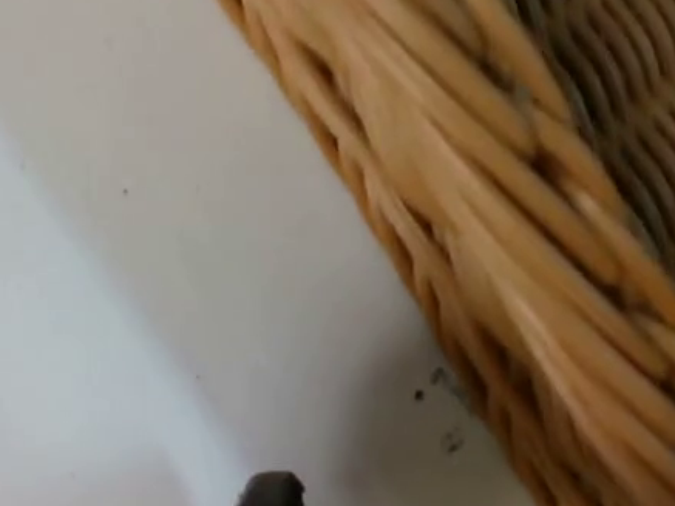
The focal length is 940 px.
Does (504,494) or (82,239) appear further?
(504,494)

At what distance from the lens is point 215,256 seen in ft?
0.49

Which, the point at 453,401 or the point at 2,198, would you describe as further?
the point at 453,401

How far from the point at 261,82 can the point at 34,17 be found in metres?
0.04

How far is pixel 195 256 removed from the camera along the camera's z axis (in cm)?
14.7

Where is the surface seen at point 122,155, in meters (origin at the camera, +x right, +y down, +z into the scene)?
(-0.032, -0.015, 0.144)

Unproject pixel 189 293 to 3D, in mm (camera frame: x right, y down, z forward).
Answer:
(-23, 6, 145)

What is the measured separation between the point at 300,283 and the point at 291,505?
0.189 ft

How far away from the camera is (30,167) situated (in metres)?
0.14

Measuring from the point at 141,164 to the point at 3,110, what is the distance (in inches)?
0.81

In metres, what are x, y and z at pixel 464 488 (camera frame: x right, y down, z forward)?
(0.022, 0.041, 0.163)

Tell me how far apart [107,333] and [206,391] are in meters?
0.02

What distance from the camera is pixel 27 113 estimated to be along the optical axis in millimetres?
138

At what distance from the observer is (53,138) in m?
0.14

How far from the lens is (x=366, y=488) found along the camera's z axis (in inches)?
6.09

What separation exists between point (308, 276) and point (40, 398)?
0.05 meters

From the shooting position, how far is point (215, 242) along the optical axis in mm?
149

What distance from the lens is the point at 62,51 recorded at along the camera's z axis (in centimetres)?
14.2

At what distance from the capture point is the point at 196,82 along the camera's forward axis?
0.15 m

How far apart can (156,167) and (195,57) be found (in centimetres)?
2.0
